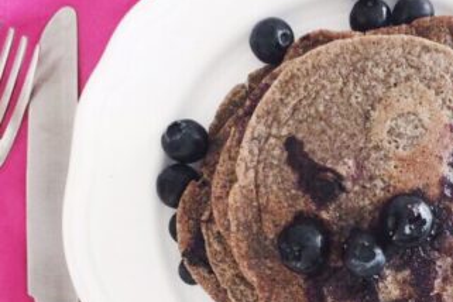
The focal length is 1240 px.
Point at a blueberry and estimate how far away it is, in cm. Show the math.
Position in the image: (304, 246)
Edge pixels: (301, 273), (305, 218)
Span in the image = √((305 - 301)² + (273 - 218)²) = 55 px
True span ≈ 1.6 cm
Distance from the camera = focal length × true span / span in the image = 1240 × 1.6 / 55 = 36.1 cm
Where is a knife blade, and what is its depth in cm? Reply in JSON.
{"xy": [52, 179], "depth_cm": 41.3}
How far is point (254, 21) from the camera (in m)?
0.410
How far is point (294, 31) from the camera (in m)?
0.414
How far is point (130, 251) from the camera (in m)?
0.412
